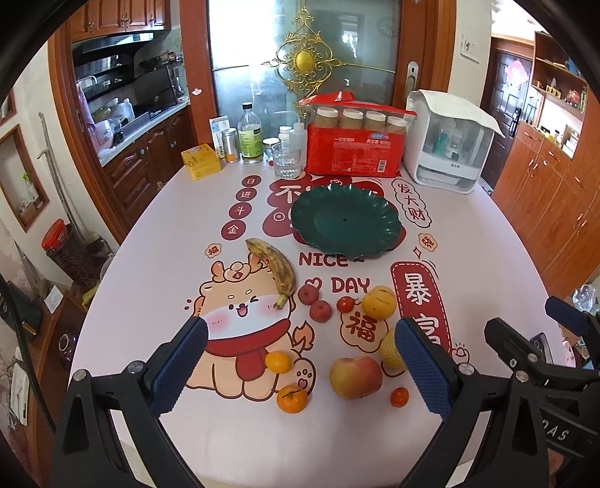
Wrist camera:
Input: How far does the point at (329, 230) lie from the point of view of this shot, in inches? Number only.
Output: 18.9
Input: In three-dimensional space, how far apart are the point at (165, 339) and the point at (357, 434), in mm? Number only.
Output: 333
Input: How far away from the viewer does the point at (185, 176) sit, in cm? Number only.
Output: 66.9
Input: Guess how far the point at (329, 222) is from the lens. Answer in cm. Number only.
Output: 49.6
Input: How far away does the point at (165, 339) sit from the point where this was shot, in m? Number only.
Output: 0.324
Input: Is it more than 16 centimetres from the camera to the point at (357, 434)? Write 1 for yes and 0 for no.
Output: 1
